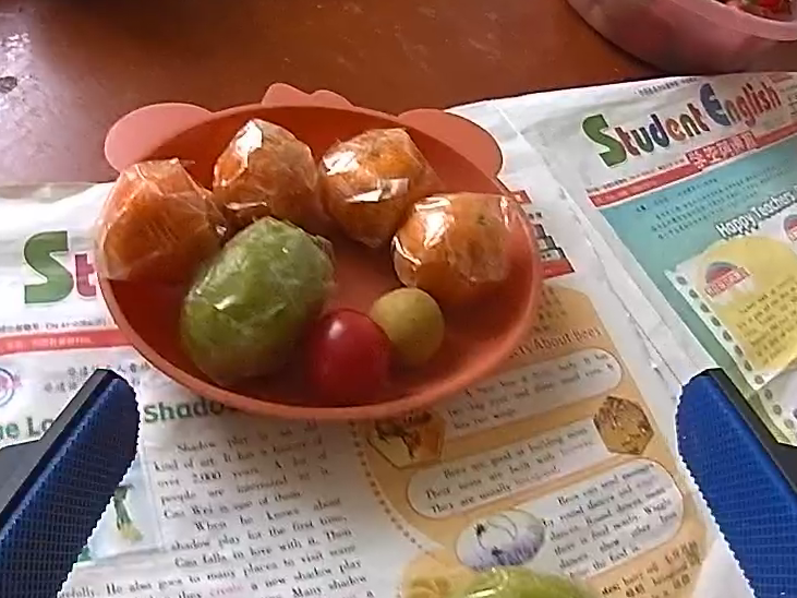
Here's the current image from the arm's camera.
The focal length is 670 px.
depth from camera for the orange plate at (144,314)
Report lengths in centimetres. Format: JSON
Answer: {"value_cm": 20.0}
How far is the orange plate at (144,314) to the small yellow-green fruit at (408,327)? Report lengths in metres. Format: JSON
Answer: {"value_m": 0.086}
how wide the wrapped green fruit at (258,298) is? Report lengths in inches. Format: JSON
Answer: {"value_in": 1.4}
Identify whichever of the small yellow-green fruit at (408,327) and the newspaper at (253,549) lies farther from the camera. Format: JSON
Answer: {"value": "small yellow-green fruit"}
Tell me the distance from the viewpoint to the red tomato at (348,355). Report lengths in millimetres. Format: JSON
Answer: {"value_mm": 198}
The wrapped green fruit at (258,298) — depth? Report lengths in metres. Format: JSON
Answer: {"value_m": 0.189}
